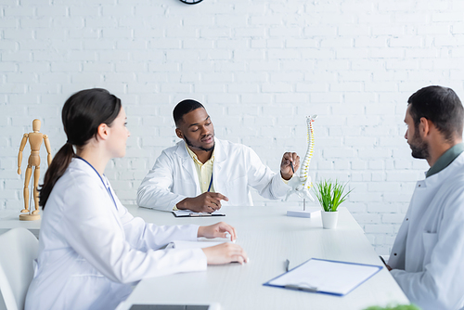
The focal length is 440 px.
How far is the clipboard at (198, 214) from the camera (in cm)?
234.8
